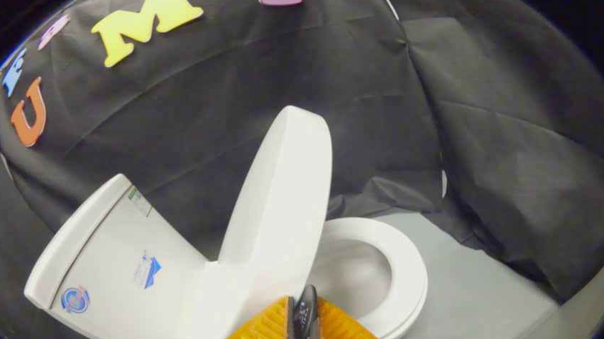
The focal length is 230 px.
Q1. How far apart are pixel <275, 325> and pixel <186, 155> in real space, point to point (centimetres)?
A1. Around 86.0 cm.

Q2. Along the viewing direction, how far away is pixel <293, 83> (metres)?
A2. I'd say 0.778 m.

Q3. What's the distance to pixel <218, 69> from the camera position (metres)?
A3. That's 0.686 m.

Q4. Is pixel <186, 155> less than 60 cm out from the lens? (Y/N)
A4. N.

